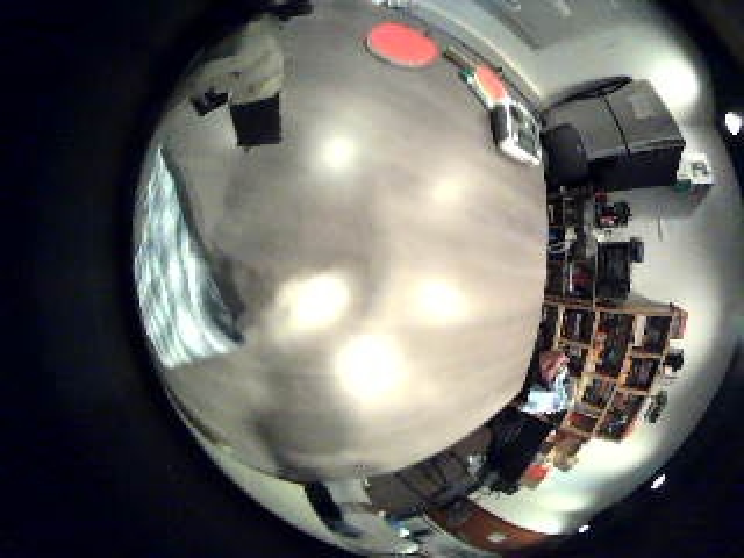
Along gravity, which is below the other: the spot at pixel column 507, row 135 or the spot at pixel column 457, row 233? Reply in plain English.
The spot at pixel column 457, row 233 is lower.
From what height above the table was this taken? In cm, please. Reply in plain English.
It's 22.4 cm up.
